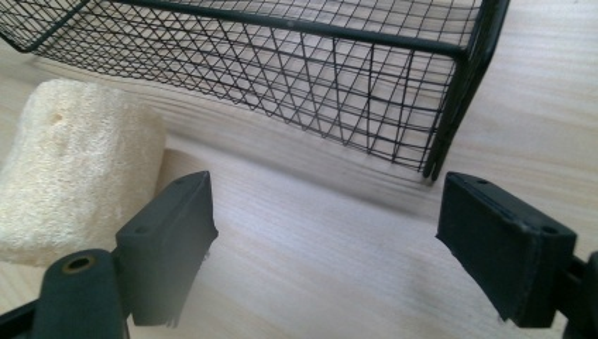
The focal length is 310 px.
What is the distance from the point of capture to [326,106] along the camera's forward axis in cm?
17.8

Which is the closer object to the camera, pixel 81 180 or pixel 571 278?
pixel 571 278

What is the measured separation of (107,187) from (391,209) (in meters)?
0.127

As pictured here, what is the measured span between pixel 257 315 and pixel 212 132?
4.41 inches

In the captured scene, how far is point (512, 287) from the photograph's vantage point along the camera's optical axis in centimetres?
7.0

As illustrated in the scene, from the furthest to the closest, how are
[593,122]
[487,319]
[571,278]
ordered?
[593,122] → [487,319] → [571,278]

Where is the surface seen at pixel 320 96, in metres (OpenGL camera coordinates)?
(0.014, 0.045, -0.190)

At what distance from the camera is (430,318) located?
12.1cm

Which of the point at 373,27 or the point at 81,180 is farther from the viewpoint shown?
the point at 373,27

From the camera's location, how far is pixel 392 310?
0.125 m

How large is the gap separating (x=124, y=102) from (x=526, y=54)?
0.719 ft

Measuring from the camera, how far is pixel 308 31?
101 millimetres

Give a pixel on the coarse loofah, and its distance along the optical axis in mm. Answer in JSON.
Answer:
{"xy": [69, 175], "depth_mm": 124}

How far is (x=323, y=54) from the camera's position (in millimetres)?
207

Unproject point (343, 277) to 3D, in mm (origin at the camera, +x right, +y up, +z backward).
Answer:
(20, -47, -135)

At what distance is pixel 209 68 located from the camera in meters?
0.210

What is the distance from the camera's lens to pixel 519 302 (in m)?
0.068

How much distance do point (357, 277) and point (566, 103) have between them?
5.42 inches
